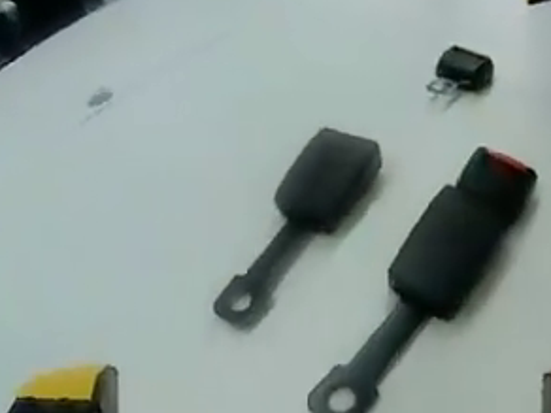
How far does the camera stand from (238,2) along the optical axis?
61.5 cm

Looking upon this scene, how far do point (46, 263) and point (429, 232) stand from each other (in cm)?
27.9

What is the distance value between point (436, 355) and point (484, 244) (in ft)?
0.23

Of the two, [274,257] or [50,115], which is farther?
[50,115]

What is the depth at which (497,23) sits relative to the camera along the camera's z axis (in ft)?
1.43

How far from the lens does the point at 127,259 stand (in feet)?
0.88

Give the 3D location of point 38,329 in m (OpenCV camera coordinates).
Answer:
(-0.167, 0.087, 0.235)

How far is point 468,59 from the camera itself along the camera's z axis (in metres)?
0.34

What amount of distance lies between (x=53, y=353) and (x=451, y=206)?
0.875 ft

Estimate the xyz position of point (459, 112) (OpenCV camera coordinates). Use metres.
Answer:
(0.162, -0.083, 0.320)

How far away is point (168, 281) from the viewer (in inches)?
9.94

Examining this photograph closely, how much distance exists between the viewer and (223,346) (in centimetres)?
21.7

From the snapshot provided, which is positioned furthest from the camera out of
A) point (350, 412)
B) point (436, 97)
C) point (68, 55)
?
point (68, 55)

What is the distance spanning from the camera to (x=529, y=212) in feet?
0.78

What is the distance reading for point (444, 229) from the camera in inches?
8.42

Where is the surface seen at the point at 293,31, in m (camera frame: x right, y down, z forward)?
(0.020, -0.228, 0.487)

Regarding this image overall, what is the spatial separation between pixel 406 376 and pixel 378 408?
0.02m

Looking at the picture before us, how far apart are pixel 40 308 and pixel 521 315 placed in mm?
315

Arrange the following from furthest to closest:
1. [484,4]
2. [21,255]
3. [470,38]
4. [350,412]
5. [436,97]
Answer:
[484,4] → [470,38] → [436,97] → [21,255] → [350,412]

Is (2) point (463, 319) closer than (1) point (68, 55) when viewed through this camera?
Yes

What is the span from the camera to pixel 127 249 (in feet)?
0.89

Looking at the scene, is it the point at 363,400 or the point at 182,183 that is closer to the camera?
the point at 363,400

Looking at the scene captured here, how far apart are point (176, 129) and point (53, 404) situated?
0.32 meters
